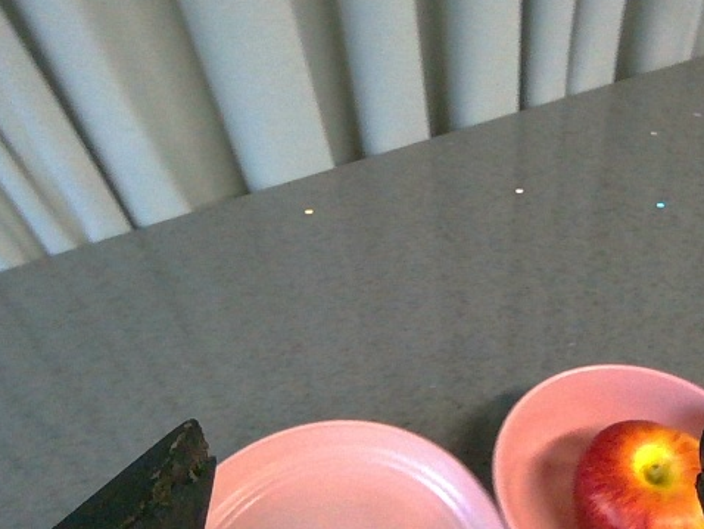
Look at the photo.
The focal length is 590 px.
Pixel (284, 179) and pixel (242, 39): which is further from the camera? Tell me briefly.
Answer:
It's pixel (284, 179).
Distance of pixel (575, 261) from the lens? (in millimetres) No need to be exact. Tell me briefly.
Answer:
I'd say 465 mm.
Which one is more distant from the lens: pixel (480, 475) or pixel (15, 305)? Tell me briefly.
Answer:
Pixel (15, 305), by depth.
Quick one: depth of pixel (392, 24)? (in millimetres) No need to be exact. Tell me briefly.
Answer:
About 538 mm.
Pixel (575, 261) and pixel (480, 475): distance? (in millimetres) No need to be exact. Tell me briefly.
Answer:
Straight line: 208 mm.
